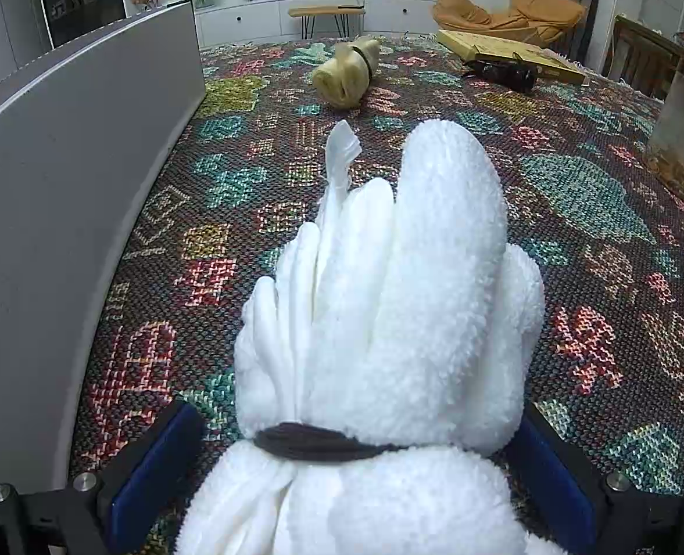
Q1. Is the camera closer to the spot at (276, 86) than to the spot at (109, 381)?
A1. no

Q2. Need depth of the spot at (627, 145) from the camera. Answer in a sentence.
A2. The estimated depth of the spot at (627, 145) from the camera is 25.7 cm.

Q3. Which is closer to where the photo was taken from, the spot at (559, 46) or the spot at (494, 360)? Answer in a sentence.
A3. The nearer to the camera, of the spot at (559, 46) and the spot at (494, 360), is the spot at (494, 360).

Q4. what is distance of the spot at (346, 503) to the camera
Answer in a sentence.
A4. The distance from the camera to the spot at (346, 503) is 5.4 cm.

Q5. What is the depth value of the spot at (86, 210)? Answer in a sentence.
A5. Relative to the camera, the spot at (86, 210) sits at a depth of 12.7 cm.

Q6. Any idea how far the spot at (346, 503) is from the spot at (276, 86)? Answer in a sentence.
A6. The straight-line distance between the spot at (346, 503) and the spot at (276, 86) is 33.2 cm.

